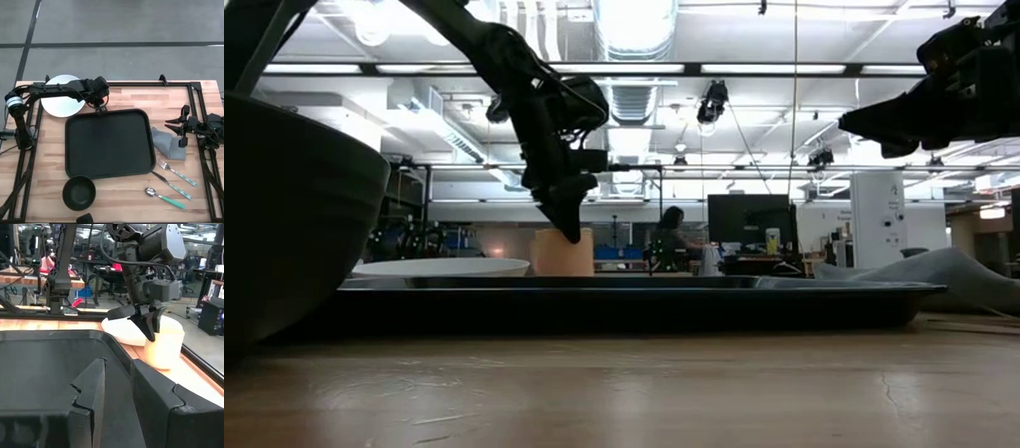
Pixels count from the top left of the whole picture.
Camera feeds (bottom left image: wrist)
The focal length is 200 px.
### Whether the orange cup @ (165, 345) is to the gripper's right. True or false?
True.

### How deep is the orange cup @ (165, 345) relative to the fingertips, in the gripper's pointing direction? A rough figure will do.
Around 32 cm forward.

